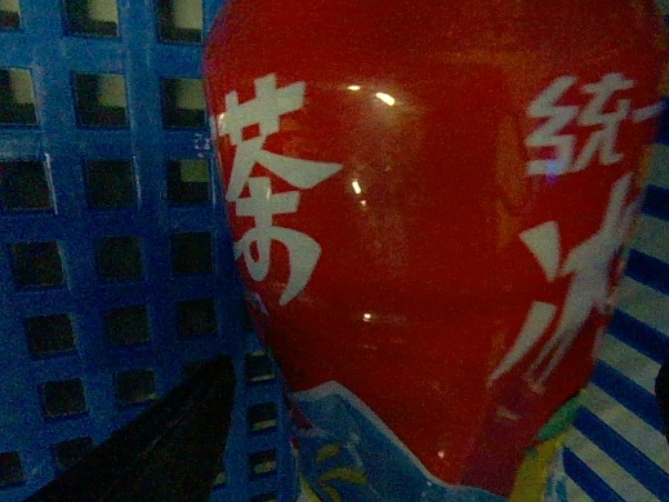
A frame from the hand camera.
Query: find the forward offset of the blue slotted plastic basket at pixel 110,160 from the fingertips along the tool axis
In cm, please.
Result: 1.2 centimeters
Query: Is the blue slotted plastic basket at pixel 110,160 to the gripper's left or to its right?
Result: left
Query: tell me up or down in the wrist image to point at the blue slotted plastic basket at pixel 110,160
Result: up
